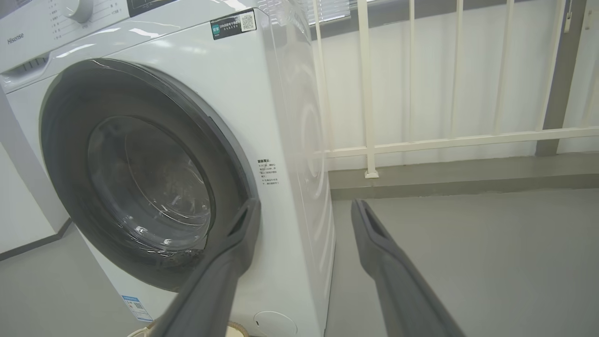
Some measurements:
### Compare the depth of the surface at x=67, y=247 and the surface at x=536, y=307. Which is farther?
surface at x=67, y=247

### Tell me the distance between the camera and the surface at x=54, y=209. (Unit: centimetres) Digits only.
135

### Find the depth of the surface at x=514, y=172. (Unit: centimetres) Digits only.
99

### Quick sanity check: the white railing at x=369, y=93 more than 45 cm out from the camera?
Yes

